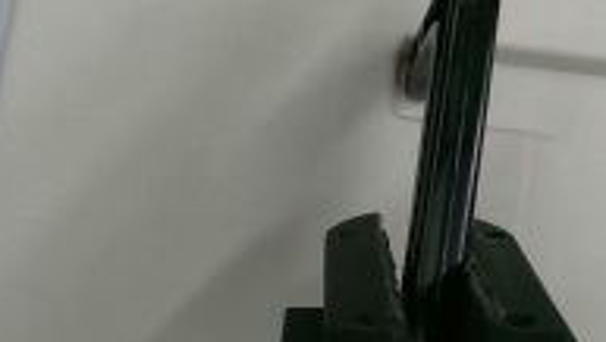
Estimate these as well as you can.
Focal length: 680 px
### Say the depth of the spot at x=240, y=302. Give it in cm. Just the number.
13.3

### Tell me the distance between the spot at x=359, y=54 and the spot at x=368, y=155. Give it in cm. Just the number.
2.0

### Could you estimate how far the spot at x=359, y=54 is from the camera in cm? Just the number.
13.7

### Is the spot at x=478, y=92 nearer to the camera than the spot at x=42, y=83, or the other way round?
spot at x=478, y=92

